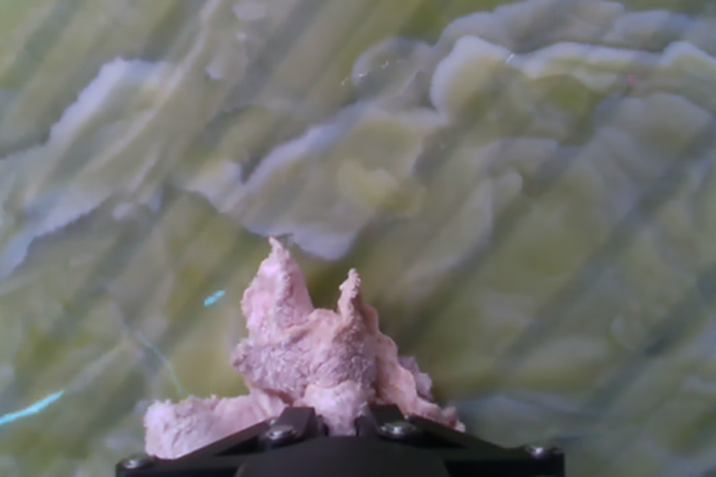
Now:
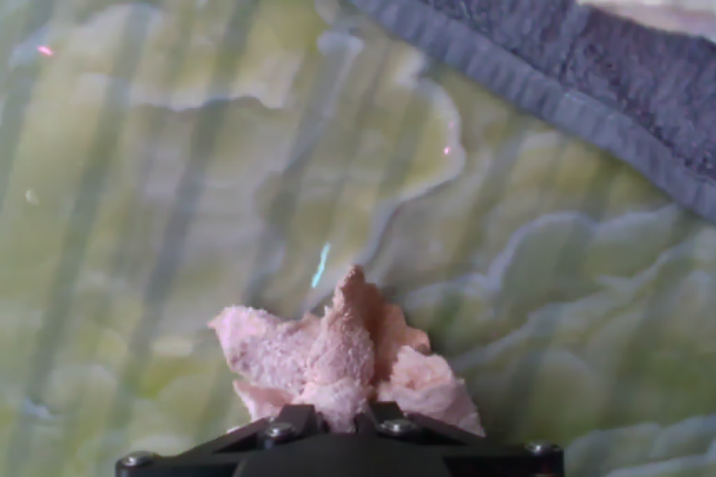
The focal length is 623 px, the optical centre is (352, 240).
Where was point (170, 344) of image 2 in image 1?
out of view
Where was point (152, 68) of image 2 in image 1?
out of view
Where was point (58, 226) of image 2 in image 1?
out of view
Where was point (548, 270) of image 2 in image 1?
out of view
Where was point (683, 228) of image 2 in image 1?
out of view
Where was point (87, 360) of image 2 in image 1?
out of view
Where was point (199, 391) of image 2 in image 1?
out of view
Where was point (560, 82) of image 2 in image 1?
out of view
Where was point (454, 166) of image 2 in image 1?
out of view
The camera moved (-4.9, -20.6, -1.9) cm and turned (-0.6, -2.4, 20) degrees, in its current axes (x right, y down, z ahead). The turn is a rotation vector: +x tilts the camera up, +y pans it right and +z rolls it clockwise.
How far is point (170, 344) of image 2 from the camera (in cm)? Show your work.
In image 1: out of view, so can't triangulate
Depth by eye ≈ 27.2 cm
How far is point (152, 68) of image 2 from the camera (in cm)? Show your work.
In image 1: out of view, so can't triangulate
Depth by eye ≈ 25.7 cm
